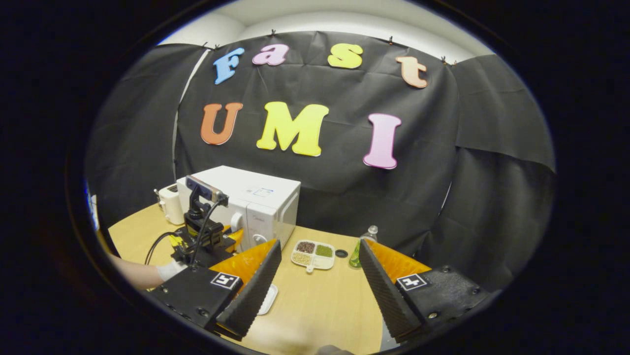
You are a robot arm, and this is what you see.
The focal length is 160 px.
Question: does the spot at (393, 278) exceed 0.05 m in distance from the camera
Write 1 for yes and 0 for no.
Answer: 1

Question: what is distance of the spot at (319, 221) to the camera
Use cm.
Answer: Estimated at 83.6 cm.

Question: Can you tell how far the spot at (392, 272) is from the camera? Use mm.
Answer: Approximately 81 mm.

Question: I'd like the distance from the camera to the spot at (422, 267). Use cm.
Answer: The depth is 7.7 cm.

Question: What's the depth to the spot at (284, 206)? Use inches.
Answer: That's 18.6 in.

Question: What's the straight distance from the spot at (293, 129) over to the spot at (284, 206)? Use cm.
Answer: They're about 47.3 cm apart.

